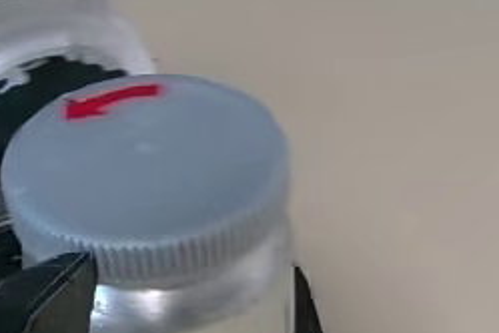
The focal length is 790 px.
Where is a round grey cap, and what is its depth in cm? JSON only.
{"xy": [155, 173], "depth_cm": 14.0}
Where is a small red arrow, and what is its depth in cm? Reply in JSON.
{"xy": [81, 109], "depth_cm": 15.3}
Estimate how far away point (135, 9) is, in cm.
61.1
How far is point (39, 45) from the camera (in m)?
0.209
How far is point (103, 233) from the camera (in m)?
0.131
